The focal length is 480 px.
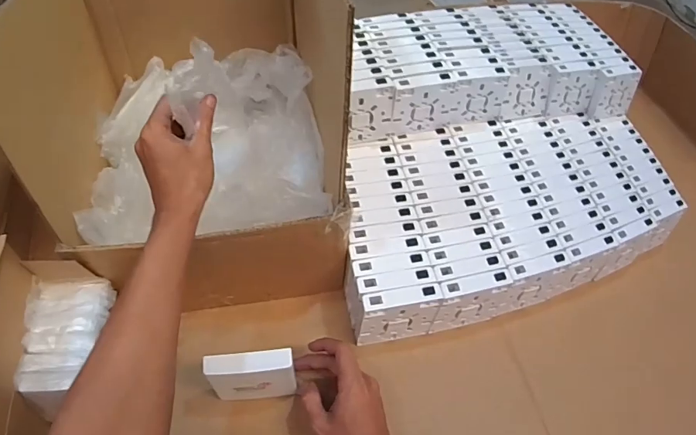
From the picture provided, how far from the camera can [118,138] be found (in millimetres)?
513

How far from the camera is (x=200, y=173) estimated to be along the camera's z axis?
1.364 ft

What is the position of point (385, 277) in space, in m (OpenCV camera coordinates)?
(0.041, 0.063, 0.504)

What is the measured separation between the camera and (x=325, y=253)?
0.507 m

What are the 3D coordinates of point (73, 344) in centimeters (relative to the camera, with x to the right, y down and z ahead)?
(-27.0, 13.6, 41.1)

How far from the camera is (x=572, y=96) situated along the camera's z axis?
0.668 metres

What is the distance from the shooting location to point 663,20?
0.779 metres

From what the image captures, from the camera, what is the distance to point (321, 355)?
1.603 ft

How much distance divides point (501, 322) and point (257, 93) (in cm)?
42.3

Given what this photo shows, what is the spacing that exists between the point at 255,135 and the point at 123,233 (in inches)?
8.37

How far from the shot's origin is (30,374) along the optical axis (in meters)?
0.380

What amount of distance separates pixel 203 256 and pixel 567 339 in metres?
0.453

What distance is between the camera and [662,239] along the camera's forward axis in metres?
0.639

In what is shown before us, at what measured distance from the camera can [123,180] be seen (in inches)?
19.10

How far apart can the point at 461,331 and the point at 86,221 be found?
0.452 m

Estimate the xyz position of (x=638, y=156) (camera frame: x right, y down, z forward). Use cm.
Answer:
(46.4, -8.2, 64.4)
